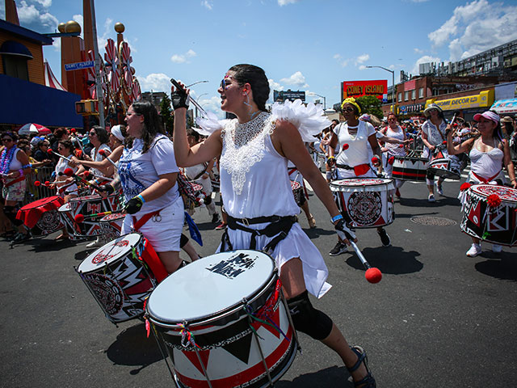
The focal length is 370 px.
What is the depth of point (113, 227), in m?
4.016
